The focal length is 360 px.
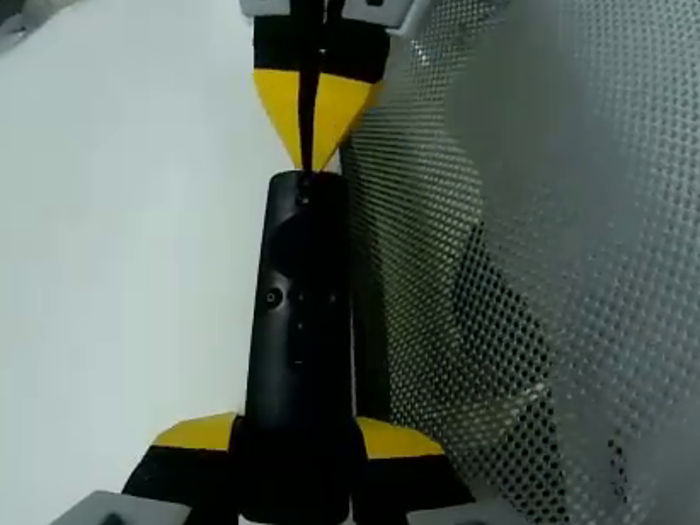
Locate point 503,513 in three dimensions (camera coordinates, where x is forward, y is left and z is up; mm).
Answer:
(52, -31, -47)

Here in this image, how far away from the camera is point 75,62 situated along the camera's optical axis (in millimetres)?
237

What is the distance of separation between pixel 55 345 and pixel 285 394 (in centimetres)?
11.2

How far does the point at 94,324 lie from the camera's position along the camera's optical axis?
131mm

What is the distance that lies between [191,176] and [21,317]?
12.3cm

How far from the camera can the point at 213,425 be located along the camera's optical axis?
93 mm

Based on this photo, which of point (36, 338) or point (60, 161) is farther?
point (60, 161)

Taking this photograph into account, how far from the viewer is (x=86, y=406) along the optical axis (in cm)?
11.3

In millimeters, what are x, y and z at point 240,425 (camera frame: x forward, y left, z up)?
(103, 33, -53)

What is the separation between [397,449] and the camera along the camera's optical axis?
8.4 centimetres

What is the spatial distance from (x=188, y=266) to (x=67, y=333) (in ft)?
0.227

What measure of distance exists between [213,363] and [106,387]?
50 mm

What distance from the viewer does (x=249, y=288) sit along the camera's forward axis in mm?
152

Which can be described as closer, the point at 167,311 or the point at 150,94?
the point at 167,311

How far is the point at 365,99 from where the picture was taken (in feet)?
0.411

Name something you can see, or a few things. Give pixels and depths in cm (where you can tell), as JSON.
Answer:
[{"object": "remote", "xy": [302, 328], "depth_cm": 12.9}, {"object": "white table", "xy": [43, 244], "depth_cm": 14.4}, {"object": "white mesh panel", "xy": [622, 210]}]

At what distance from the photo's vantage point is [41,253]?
142 millimetres

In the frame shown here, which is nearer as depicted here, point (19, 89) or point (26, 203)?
point (26, 203)
